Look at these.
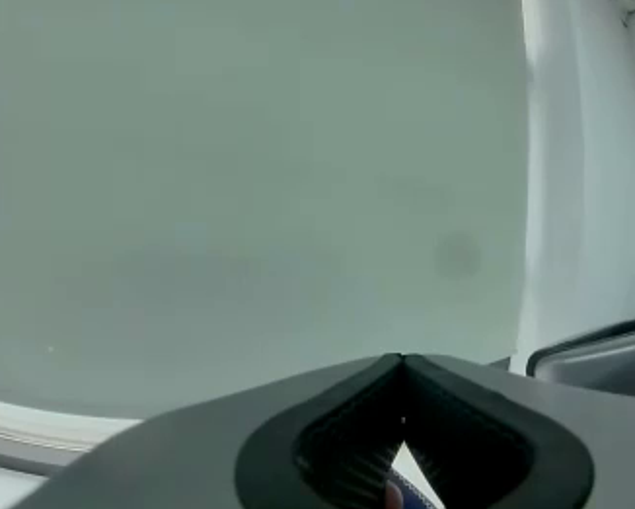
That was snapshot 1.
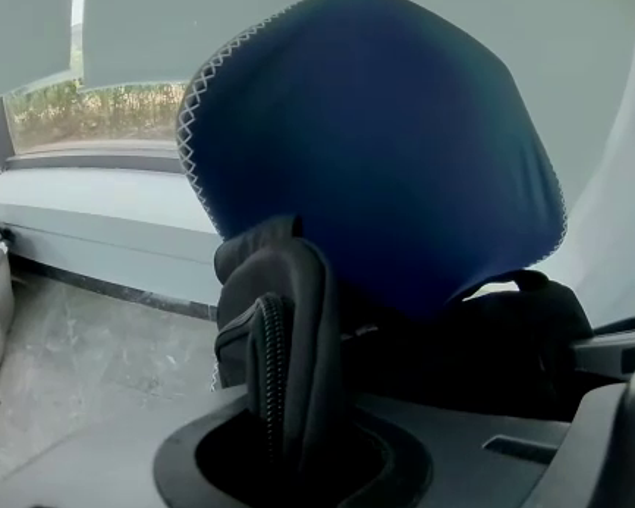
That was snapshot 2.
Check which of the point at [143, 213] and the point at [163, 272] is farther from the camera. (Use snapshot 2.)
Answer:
The point at [163, 272]
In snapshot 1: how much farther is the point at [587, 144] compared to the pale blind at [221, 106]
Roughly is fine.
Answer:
113 mm
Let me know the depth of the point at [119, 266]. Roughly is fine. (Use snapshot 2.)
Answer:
479 mm
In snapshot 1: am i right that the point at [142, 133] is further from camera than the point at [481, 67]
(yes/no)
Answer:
No
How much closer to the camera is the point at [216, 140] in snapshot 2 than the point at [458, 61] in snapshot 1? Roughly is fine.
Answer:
548 mm
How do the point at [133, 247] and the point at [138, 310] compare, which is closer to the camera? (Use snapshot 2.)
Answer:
The point at [133, 247]
